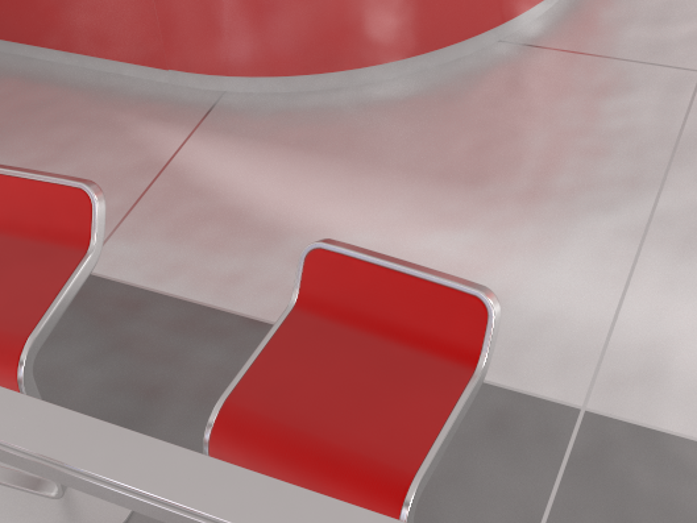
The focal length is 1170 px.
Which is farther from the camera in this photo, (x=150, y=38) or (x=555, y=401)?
(x=150, y=38)

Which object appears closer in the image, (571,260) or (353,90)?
(571,260)

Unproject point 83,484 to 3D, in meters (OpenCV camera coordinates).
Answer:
(-0.38, 0.32, 1.67)

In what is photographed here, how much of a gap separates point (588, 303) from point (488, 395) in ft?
1.39

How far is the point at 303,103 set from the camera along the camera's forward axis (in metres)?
3.98

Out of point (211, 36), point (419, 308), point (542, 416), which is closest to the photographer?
point (419, 308)

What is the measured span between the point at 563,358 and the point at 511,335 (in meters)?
0.15

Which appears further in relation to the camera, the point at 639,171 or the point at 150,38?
the point at 150,38

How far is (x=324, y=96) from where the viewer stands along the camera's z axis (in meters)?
4.00

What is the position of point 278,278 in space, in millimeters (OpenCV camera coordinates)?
(-203, 49, 3381)

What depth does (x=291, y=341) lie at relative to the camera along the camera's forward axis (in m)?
2.20

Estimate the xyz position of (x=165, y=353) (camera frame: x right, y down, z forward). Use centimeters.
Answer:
(-50, 25, 320)

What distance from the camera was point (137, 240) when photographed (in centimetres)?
354

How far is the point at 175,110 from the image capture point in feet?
13.2

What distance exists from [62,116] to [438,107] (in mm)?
1310

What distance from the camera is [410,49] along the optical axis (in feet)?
12.9

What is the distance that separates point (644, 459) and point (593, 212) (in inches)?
34.5

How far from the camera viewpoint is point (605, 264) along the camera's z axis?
3.33m

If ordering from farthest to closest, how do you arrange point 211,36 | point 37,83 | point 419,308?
point 37,83 → point 211,36 → point 419,308

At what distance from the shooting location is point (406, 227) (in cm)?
350

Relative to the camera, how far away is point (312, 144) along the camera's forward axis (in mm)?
3819

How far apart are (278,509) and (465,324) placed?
0.63 meters

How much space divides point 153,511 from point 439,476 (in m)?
1.33
